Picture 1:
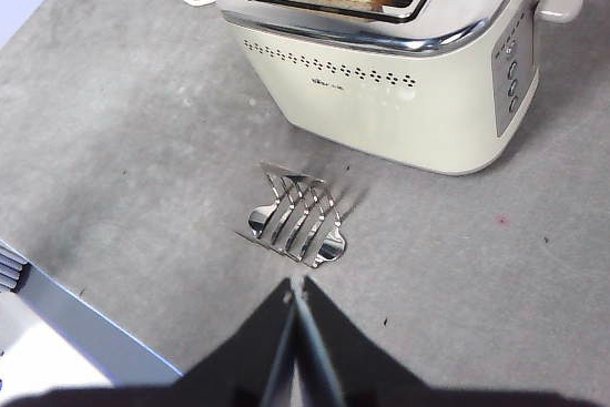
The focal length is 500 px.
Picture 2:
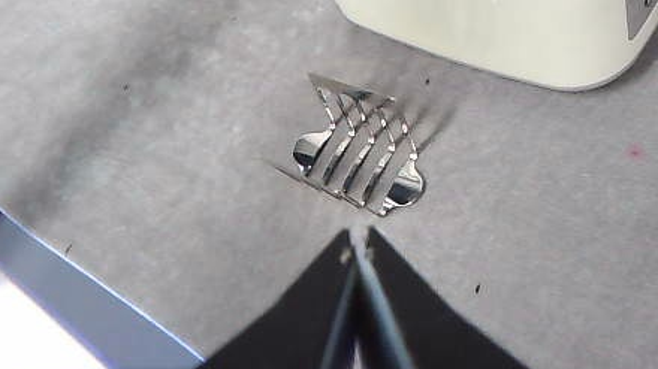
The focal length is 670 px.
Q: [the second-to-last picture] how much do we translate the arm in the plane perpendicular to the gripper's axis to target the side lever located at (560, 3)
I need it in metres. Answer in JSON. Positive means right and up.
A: {"right_m": 0.186, "up_m": 0.069}
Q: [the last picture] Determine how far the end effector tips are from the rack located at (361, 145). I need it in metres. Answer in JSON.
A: {"value_m": 0.391}
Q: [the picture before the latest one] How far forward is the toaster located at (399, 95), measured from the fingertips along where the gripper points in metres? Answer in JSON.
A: {"value_m": 0.277}
